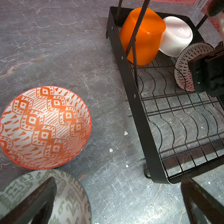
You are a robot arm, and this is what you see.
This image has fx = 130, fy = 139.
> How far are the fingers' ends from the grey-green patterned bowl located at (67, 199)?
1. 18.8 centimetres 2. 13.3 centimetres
2
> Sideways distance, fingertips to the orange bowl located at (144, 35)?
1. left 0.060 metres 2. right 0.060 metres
2
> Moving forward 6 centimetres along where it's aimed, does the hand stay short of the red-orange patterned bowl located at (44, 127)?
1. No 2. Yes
2
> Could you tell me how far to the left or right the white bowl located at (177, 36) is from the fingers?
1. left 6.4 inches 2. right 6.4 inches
2
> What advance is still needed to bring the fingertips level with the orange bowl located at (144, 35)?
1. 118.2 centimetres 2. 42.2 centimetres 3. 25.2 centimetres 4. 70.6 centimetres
3
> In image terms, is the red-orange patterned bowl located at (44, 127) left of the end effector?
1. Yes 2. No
1
